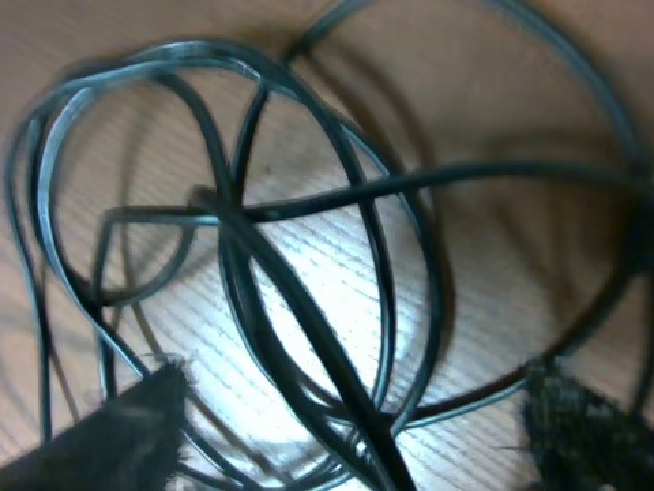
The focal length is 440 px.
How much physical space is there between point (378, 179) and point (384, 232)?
0.02 m

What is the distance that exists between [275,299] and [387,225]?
5.1 centimetres

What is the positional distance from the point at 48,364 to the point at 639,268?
0.25 meters

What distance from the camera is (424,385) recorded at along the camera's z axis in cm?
15.0

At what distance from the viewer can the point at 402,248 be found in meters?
0.15

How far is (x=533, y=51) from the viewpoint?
13.0 centimetres

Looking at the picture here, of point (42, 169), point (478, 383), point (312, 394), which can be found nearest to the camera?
point (478, 383)

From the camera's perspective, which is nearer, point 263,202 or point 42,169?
point 263,202

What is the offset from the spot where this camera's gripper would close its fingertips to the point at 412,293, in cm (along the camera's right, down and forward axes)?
(2.6, -1.8, 5.5)

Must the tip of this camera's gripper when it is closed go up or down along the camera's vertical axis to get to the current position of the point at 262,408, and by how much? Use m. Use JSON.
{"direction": "down", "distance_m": 0.030}

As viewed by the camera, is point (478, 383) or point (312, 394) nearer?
point (478, 383)

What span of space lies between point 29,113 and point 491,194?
204 millimetres

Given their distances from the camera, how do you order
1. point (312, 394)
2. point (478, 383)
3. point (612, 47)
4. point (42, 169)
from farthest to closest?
point (42, 169)
point (312, 394)
point (478, 383)
point (612, 47)

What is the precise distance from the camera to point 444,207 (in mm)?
144

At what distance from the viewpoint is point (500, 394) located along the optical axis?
143mm

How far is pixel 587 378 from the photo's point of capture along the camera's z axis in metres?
0.13

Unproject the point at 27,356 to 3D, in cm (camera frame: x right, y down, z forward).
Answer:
(-14.7, 5.5, 22.1)

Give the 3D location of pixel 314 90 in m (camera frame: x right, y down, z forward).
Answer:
(-0.004, -0.054, 0.156)

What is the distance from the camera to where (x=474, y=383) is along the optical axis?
145 mm

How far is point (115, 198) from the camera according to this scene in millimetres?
192

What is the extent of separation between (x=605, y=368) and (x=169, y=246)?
0.16 m

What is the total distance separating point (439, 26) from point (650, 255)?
94 mm

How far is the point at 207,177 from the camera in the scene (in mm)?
174

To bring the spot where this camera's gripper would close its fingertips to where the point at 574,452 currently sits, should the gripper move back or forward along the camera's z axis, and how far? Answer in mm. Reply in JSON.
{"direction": "back", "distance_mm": 20}

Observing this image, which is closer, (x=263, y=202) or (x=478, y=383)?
(x=478, y=383)

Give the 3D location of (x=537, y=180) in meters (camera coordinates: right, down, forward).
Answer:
(0.065, -0.020, 0.133)

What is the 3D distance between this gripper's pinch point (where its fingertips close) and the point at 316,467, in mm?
90
